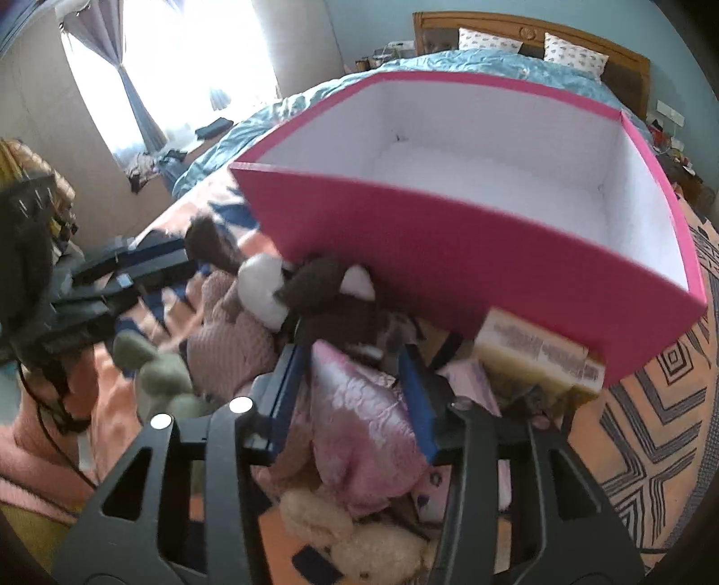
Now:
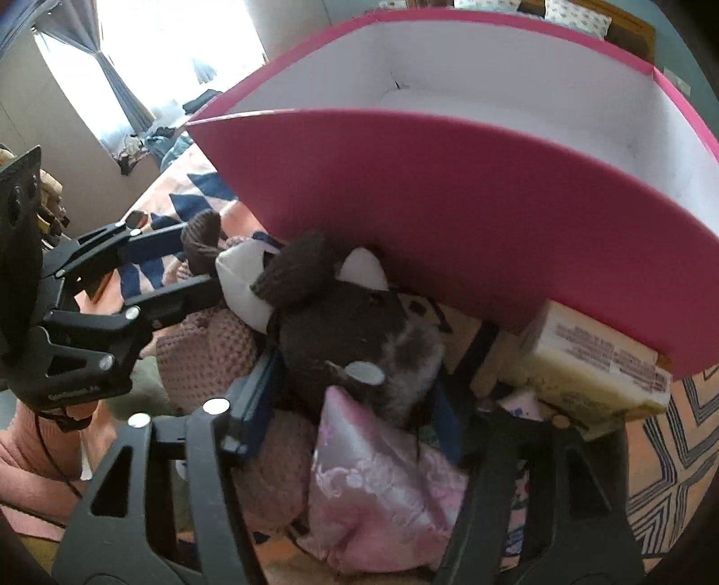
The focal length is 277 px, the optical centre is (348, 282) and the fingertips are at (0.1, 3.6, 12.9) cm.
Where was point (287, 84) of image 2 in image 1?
[305, 139]
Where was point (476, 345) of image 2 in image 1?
[445, 349]
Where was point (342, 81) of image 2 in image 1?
[350, 136]
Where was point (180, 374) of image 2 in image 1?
[208, 355]
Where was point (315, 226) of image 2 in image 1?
[321, 253]
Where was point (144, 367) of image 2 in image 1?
[166, 358]
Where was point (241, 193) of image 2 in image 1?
[263, 226]
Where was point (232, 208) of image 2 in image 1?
[253, 236]
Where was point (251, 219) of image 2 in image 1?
[270, 245]
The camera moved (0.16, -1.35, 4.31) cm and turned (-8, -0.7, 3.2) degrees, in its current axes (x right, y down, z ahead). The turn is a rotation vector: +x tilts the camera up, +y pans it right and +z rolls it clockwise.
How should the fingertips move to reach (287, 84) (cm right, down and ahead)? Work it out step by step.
In image 1: (305, 139)
Lens distortion: too large to triangulate
Depth ≈ 16.5 cm
Right of the camera ≈ -4.5 cm
Down from the camera ≈ -14.9 cm
Offset = (right, down, depth) - fingertips = (-4.5, -14.9, 16.5) - (0.1, 3.6, 12.9) = (-4.6, -18.5, 3.6) cm
Between the fingers? no
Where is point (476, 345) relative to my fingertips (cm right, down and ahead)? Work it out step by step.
In image 1: (445, 349)
Lens distortion: small
Corrected for the turn = (445, 349) rotated by (8, 0.7, -3.2) degrees = (449, 304)
Disparity in y = 304 - 345 = -41 px
Pixels from centre = 304 - 282 = 22 px
Depth = (focal length × move down - pixels from centre × move ahead) / disparity = (277 × (-1.35) - 22 × 4.31) / (-41) = (-373.95 - 94.82) / (-41) = -468.77 / (-41) = 11.4 cm
Right of the camera ≈ 5.8 cm
Down from the camera ≈ 2.8 cm
Offset = (right, down, depth) - fingertips = (5.8, 2.8, 11.4) - (0.1, 3.6, 12.9) = (5.7, -0.8, -1.5) cm
Between the fingers? no
